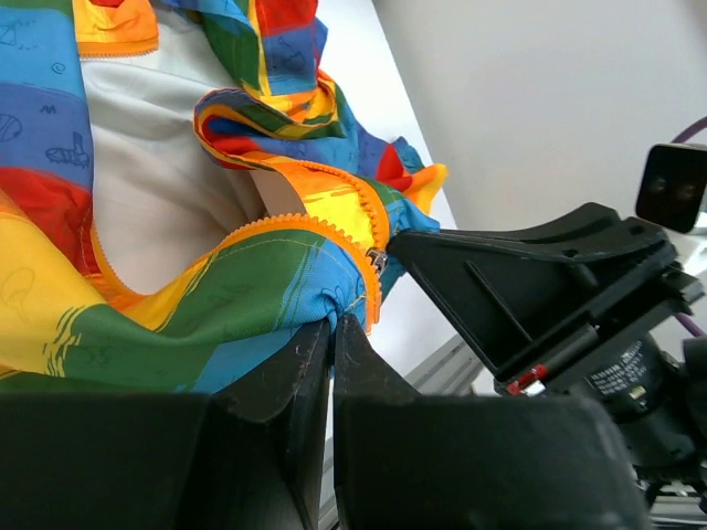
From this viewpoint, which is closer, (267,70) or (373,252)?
(373,252)

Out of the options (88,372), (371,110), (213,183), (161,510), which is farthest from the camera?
(371,110)

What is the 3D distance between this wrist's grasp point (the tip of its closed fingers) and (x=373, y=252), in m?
0.044

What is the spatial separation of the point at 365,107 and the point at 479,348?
497 millimetres

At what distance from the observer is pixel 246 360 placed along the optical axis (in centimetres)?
13.0

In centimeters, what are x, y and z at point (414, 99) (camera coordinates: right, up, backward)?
(12.2, 32.1, -79.9)

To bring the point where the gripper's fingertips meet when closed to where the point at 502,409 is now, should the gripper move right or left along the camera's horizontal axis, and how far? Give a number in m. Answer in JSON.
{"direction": "right", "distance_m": 0.017}

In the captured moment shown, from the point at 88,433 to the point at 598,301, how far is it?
0.685ft

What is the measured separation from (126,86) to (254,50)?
11.9cm

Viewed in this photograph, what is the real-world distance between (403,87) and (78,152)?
618mm

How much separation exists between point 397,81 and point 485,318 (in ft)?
2.093

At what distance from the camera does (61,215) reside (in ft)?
0.789

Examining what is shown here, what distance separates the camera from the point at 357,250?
150 millimetres

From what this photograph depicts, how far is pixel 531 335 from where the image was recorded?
208 millimetres

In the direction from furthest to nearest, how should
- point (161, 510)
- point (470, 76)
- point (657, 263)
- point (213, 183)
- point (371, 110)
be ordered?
point (470, 76) > point (371, 110) > point (213, 183) > point (657, 263) > point (161, 510)

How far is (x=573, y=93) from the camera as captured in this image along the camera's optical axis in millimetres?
654

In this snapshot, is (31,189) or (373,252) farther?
(31,189)

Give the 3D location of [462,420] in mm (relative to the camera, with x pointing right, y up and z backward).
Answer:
(9, -11, -33)

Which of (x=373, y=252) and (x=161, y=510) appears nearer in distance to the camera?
(x=161, y=510)

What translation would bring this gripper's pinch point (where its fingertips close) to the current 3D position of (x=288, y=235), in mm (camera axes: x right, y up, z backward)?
(-16, 30, -2)

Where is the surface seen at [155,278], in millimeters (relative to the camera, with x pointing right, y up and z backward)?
(-135, -4, -300)

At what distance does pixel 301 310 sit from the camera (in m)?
0.128

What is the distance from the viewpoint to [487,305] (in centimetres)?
20.3

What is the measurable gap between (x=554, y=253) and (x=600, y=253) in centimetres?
2.0

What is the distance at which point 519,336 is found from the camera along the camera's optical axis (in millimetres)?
206

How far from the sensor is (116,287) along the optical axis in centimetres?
26.9

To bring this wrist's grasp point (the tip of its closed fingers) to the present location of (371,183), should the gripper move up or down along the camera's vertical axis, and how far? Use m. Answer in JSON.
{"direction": "up", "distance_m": 0.057}
